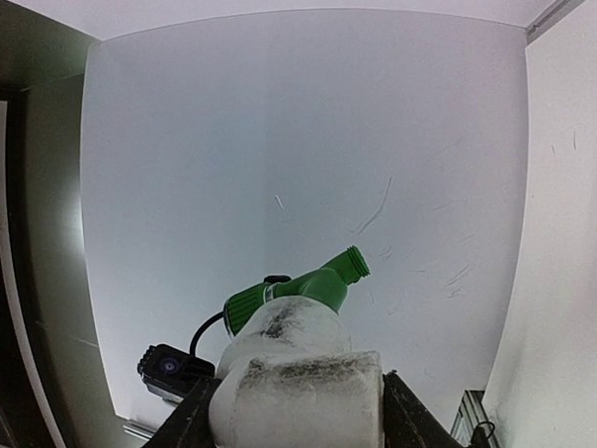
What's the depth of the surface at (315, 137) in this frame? 23.5 inches
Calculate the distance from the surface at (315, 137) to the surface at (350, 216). 6.0 inches
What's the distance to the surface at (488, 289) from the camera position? 22.5 inches
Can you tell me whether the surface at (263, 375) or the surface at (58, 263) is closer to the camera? the surface at (263, 375)
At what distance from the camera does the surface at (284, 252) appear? 25.3 inches
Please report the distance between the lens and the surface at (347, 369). 2.8 inches
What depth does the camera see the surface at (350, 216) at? 23.9 inches
